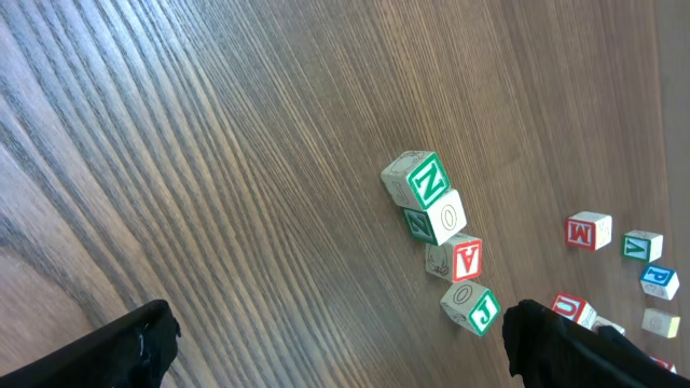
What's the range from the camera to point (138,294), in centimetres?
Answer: 18.4 centimetres
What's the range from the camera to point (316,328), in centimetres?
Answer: 23.9 centimetres
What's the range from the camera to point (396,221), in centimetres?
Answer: 26.0 centimetres
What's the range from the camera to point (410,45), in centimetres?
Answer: 24.6 centimetres
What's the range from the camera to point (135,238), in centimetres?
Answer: 18.0 centimetres
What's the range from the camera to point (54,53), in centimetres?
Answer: 15.6 centimetres
